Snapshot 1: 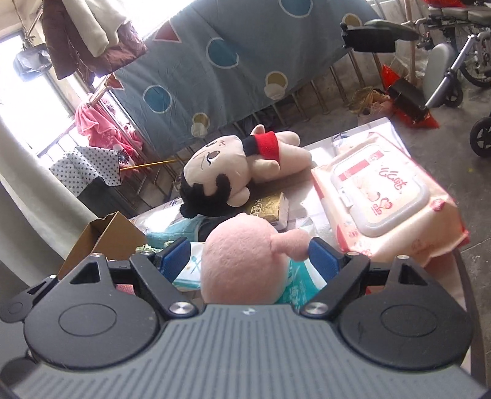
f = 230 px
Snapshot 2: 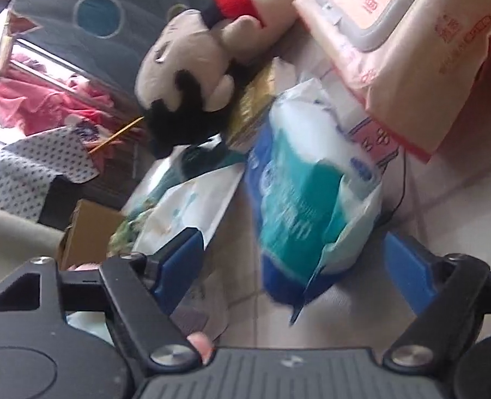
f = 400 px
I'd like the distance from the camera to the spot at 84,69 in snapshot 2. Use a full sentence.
The spot at 84,69 in snapshot 2 sits 1729mm from the camera.
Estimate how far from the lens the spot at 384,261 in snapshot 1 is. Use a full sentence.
Along the camera's viewing axis, the spot at 384,261 in snapshot 1 is 160mm out.
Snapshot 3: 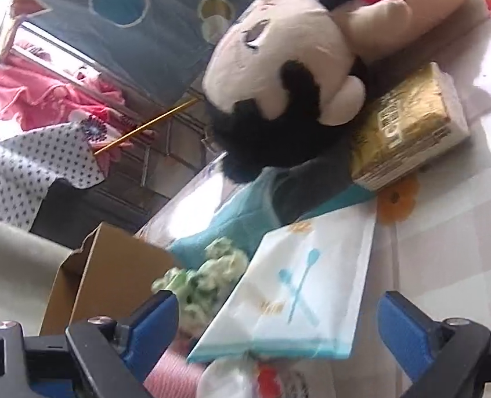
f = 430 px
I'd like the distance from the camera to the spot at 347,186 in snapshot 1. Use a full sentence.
The camera depth at the spot at 347,186 in snapshot 1 is 233mm.
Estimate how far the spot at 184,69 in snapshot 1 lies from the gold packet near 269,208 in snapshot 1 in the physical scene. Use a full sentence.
The Euclidean distance from the gold packet near 269,208 in snapshot 1 to the spot at 184,69 in snapshot 1 measures 1325mm.
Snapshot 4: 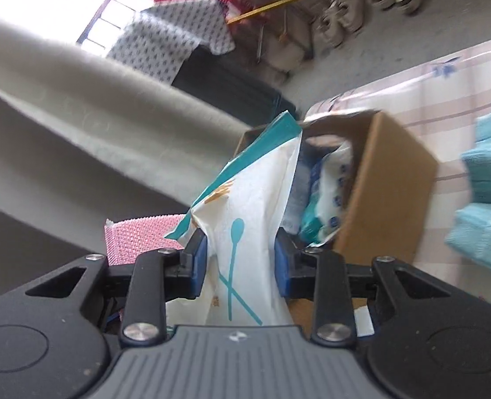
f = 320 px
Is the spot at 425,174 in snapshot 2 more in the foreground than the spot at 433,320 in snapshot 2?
No.
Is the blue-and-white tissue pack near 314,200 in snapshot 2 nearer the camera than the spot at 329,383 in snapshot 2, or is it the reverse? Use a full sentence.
Checking the blue-and-white tissue pack near 314,200 in snapshot 2 against the spot at 329,383 in snapshot 2, the one with less depth is the spot at 329,383 in snapshot 2.
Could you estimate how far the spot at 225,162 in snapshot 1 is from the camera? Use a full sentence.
The spot at 225,162 in snapshot 1 appears at a camera distance of 351mm.
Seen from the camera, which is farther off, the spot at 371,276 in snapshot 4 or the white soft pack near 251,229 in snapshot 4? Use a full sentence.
Between the white soft pack near 251,229 in snapshot 4 and the spot at 371,276 in snapshot 4, the one that lies farther from the camera is the white soft pack near 251,229 in snapshot 4.
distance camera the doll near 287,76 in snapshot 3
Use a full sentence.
The camera sees the doll near 287,76 in snapshot 3 at a depth of 272mm.
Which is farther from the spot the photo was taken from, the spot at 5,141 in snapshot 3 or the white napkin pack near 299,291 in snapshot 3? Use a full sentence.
Out of the spot at 5,141 in snapshot 3 and the white napkin pack near 299,291 in snapshot 3, the one further from the camera is the spot at 5,141 in snapshot 3.
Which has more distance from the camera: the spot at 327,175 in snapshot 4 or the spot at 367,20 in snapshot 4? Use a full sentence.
Between the spot at 367,20 in snapshot 4 and the spot at 327,175 in snapshot 4, the object deeper in the scene is the spot at 367,20 in snapshot 4.
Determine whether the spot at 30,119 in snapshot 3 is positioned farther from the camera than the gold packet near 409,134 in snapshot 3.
Yes.
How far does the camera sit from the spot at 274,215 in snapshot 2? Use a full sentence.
From where the picture was taken, the spot at 274,215 in snapshot 2 is about 214mm away.
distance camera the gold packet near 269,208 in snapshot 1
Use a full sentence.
The camera sees the gold packet near 269,208 in snapshot 1 at a depth of 320mm.
